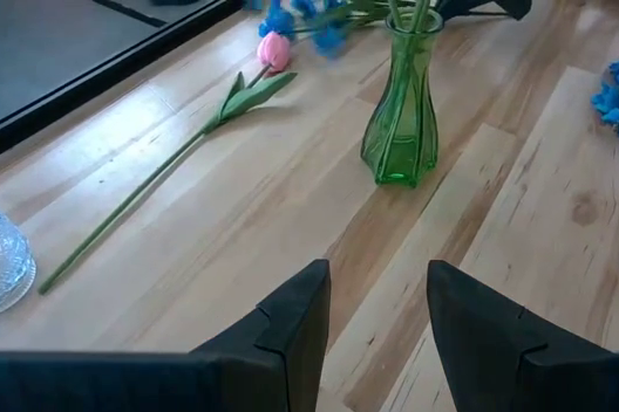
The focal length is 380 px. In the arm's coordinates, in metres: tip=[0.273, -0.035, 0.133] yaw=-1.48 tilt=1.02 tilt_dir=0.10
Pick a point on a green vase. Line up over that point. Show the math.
Green vase: at (399, 142)
Going straight down, the gripper lands at: (368, 400)
Gap right in the picture ~ 0.027 m
Gap up in the picture ~ 0.173 m
Picture right, in the arm's axes = (cos(yaw), sin(yaw)) = (cos(-1.48), sin(-1.48)) = (0.091, -0.996)
Picture up, in the arm's axes = (-sin(yaw), cos(yaw)) = (0.996, 0.091)
Move = gap right * picture right + gap up * picture up = 0.027 * (0.091, -0.996) + 0.173 * (0.996, 0.091) = (0.175, -0.011) m
Goal = tip + move = (0.273, -0.035) + (0.175, -0.011) = (0.448, -0.046) m
Distance to move = sqrt(0.175**2 + (-0.011)**2) = 0.175 m
Lined up to begin with (within 0.02 m)? 0.175 >= 0.02, so no
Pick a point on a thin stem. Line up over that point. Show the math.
Thin stem: at (172, 159)
Going straight down, the gripper lands at: (368, 400)
Gap right in the picture ~ -0.173 m
Gap up in the picture ~ 0.202 m
Picture right, in the arm's axes = (cos(yaw), sin(yaw)) = (cos(-1.48), sin(-1.48)) = (0.091, -0.996)
Picture up, in the arm's axes = (-sin(yaw), cos(yaw)) = (0.996, 0.091)
Move = gap right * picture right + gap up * picture up = -0.173 * (0.091, -0.996) + 0.202 * (0.996, 0.091) = (0.185, 0.191) m
Goal = tip + move = (0.273, -0.035) + (0.185, 0.191) = (0.458, 0.156) m
Distance to move = sqrt(0.185**2 + 0.191**2) = 0.266 m
Lined up to begin with (within 0.02 m)? 0.266 >= 0.02, so no
